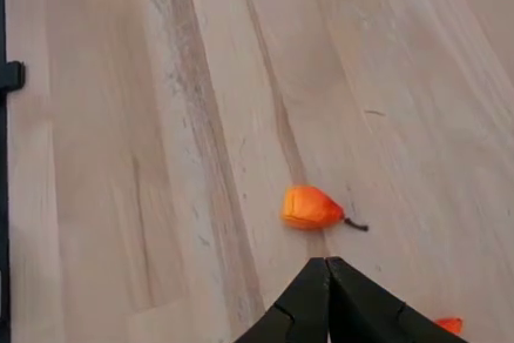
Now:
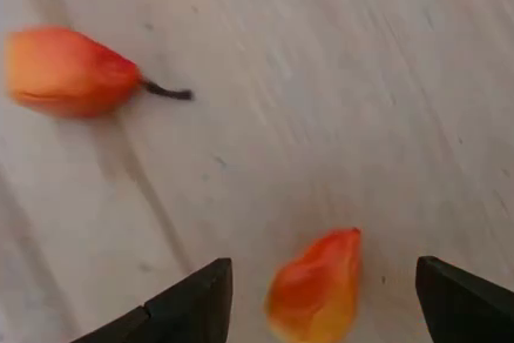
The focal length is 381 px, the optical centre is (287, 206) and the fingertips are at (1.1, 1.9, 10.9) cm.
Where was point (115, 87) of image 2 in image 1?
[331, 219]
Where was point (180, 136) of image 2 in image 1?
[357, 249]
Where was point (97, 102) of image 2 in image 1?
[319, 224]
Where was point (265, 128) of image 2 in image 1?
[407, 254]
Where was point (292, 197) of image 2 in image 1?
[419, 295]
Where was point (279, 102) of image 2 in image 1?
[418, 242]
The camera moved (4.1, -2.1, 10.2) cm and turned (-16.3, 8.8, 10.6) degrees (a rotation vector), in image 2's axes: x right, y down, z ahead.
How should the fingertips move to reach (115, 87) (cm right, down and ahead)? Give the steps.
In image 1: (331, 219)
Lens distortion: small
Without the rotation = (331, 219) rotated by (16.3, -8.8, -10.6) degrees = (264, 106)
Parallax in x = 264 - 115 = 149 px
Pixels from centre = 264 - 287 = -23 px
Depth = (focal length * move right - pixels from centre * move ahead) / parallax = (381 * 4.1 - (-23) * 10.2) / 149 = (1562.1 - (-234.6)) / 149 = 1796.7 / 149 = 12.1 cm
Right of the camera = (x - centre x) * depth / focal length = (115 - 287) * 12.1 / 381 = -5.5 cm
Down from the camera = (y - centre y) * depth / focal length = (87 - 206) * 12.1 / 381 = -3.8 cm
From the fingertips = (right, down, depth) - fingertips = (-5.5, -3.8, 12.1) - (1.1, 1.9, 10.9) = (-6.6, -5.7, 1.2) cm
If I closed now, would that point be between the fingertips? no
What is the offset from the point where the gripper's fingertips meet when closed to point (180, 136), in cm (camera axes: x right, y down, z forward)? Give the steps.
In image 1: (357, 249)
Lens distortion: small
Without the rotation = (357, 249) rotated by (16.3, -8.8, -10.6) degrees = (295, 132)
Parallax in x = 295 - 180 = 115 px
Pixels from centre = 295 - 287 = 8 px
Depth = (focal length * move right - pixels from centre * move ahead) / parallax = (381 * 4.1 - 8 * 10.2) / 115 = (1562.1 - 81.6) / 115 = 1480.5 / 115 = 12.9 cm
Right of the camera = (x - centre x) * depth / focal length = (180 - 287) * 12.9 / 381 = -3.6 cm
Down from the camera = (y - centre y) * depth / focal length = (136 - 206) * 12.9 / 381 = -2.4 cm
From the fingertips = (right, down, depth) - fingertips = (-3.6, -2.4, 12.9) - (1.1, 1.9, 10.9) = (-4.7, -4.3, 2.0) cm
If I closed now, would that point be between the fingertips? no
